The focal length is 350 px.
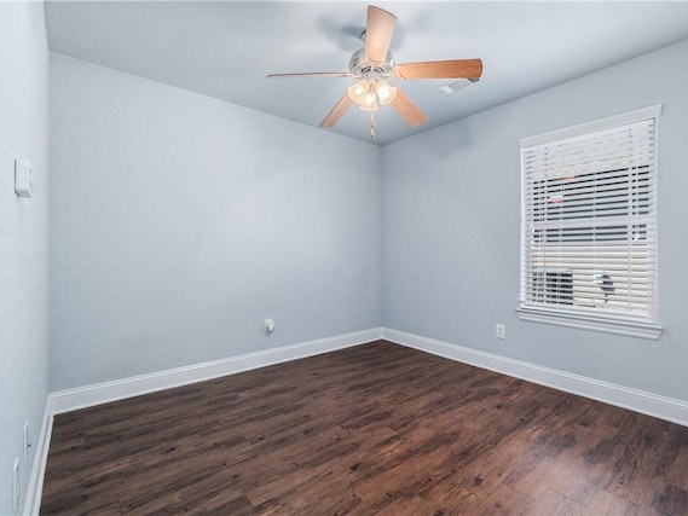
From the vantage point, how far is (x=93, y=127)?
273cm

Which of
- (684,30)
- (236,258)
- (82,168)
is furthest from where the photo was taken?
(236,258)

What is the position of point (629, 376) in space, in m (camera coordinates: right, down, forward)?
(2.11, 0.88, 2.46)

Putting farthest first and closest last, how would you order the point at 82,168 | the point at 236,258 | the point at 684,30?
the point at 236,258 → the point at 82,168 → the point at 684,30

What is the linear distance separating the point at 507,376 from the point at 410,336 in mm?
1274

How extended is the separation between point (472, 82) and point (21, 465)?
3489 mm

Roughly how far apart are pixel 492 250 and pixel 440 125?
1531 mm

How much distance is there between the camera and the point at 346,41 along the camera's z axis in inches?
92.0

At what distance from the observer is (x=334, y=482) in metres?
1.76

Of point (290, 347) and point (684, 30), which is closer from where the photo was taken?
point (684, 30)

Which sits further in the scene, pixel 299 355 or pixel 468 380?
pixel 299 355

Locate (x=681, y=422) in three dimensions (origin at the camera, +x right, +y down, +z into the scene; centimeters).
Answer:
(227, 110, 222)

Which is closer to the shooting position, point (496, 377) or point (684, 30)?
point (684, 30)

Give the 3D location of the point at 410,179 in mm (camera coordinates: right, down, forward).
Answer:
(825, -963, 4228)

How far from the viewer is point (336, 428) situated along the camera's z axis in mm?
2312

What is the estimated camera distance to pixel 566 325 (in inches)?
111

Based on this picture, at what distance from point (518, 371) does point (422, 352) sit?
1092 mm

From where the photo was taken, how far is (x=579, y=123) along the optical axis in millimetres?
2719

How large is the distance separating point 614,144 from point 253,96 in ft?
9.93

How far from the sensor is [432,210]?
3955 mm

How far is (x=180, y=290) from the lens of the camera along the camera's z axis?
311cm

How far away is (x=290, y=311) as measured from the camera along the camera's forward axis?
3787 mm

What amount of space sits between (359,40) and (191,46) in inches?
46.2
